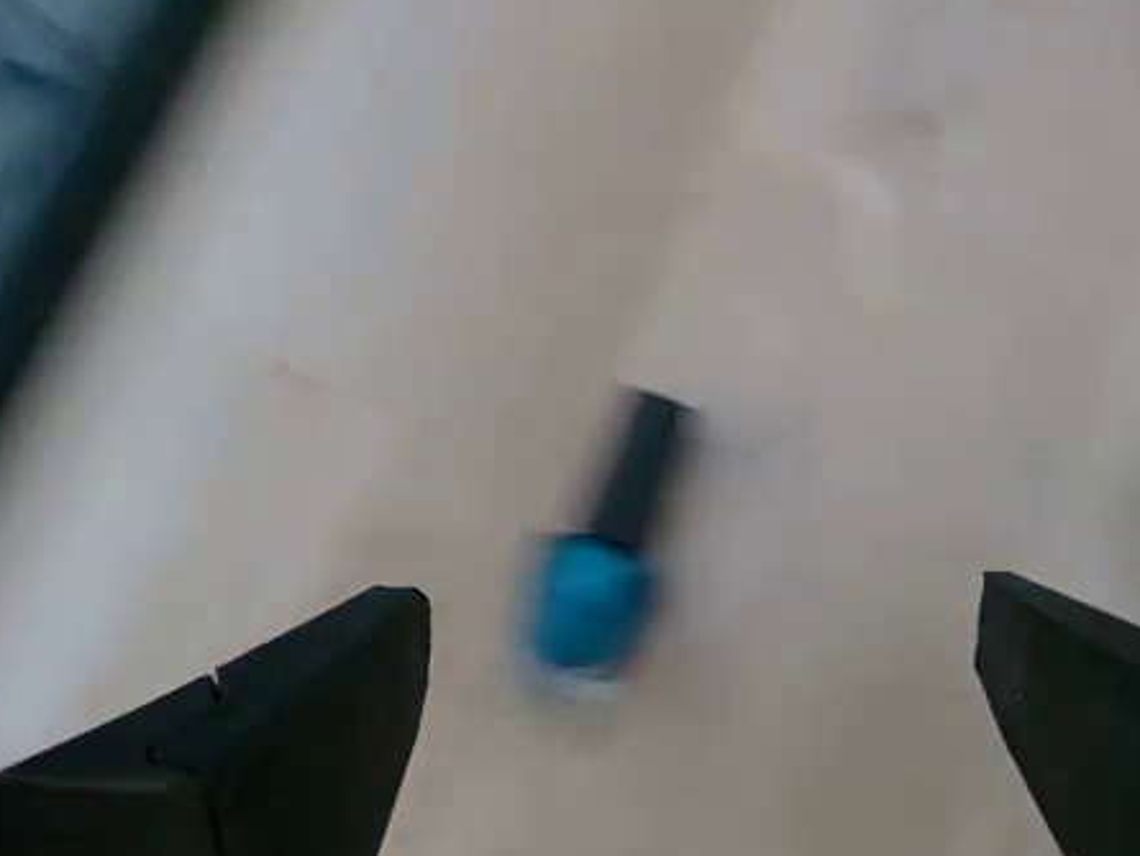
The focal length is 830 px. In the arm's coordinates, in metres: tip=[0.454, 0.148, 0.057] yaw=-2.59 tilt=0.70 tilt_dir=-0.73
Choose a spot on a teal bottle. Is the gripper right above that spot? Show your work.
Teal bottle: at (595, 590)
Spot straight below the gripper: (750, 647)
Error right in the picture: about -0.029 m
Error up in the picture: about 0.011 m
Picture right, in the arm's axes = (cos(yaw), sin(yaw)) = (cos(-2.59), sin(-2.59)) = (-0.852, -0.524)
Picture up, in the arm's axes = (-sin(yaw), cos(yaw)) = (0.524, -0.852)
Move = error right * picture right + error up * picture up = -0.029 * (-0.852, -0.524) + 0.011 * (0.524, -0.852) = (0.030, 0.006) m
New position = tip + move = (0.454, 0.148) + (0.030, 0.006) = (0.484, 0.154) m
Length of the move = sqrt(0.030^2 + 0.006^2) = 0.031 m
Lined up (within 0.02 m)? 0.031 >= 0.02, so no
